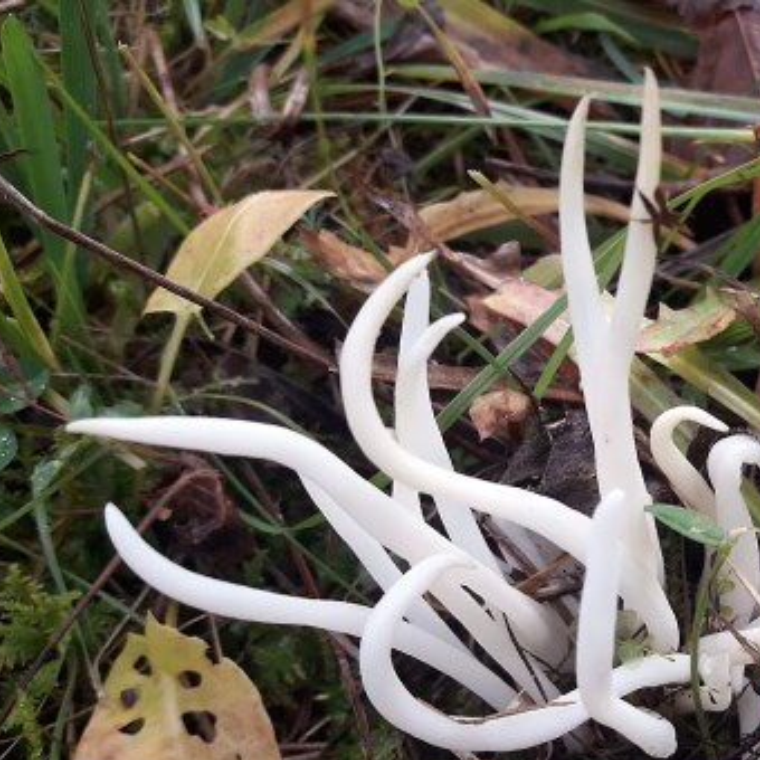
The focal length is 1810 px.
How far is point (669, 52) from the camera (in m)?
0.30
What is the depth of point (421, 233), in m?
0.27
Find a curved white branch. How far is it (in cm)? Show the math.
Location: (345, 497)
Edge pixels: (77, 421), (564, 631)
Apparent size = √((564 − 77)² + (631 − 421)²) = 530 px
True size ≈ 5.8 cm
Distance = focal length × true size / apparent size = 1810 × 5.8 / 530 = 19.8 cm
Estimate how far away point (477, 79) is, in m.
0.29
